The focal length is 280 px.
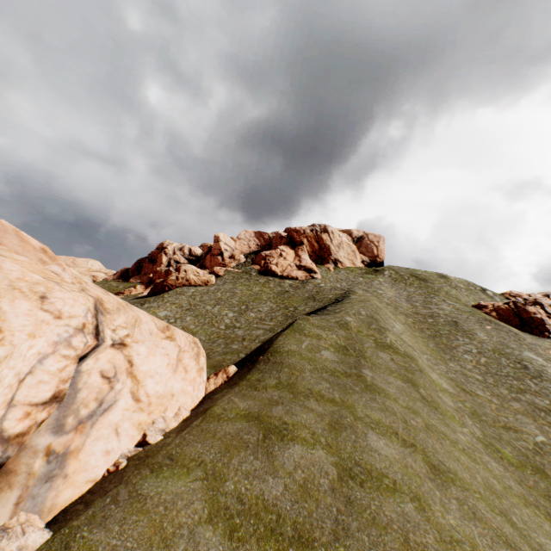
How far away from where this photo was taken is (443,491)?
32.9 feet

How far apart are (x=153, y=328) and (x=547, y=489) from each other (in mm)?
20912

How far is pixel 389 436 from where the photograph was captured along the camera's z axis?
12.1 metres

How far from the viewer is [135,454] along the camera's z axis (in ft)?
34.9

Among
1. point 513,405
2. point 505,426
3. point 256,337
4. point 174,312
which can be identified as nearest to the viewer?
point 505,426

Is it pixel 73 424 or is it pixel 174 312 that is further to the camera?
pixel 174 312

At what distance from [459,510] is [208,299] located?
37211 mm

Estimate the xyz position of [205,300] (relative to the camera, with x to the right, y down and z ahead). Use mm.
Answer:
(-10633, 3849, 41750)

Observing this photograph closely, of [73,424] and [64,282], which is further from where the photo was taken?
[64,282]

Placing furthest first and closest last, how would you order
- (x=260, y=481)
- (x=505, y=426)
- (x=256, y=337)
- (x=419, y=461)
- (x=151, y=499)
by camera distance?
(x=256, y=337)
(x=505, y=426)
(x=419, y=461)
(x=260, y=481)
(x=151, y=499)

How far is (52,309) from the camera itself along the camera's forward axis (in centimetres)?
852

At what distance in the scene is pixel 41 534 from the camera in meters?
7.02

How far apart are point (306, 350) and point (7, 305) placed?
15.5 metres

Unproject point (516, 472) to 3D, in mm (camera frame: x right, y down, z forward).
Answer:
(12228, 9997, 14000)

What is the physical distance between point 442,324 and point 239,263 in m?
40.3

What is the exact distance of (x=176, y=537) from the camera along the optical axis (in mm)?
7203

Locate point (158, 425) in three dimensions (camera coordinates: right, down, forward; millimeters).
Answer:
(-5200, 6697, 12281)

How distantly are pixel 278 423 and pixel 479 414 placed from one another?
15018 millimetres

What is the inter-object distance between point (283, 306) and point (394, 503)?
107ft

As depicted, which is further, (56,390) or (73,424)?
(73,424)

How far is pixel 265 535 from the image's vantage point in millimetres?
7590

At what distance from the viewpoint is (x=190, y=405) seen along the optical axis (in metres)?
15.2

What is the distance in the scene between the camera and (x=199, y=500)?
26.8 feet
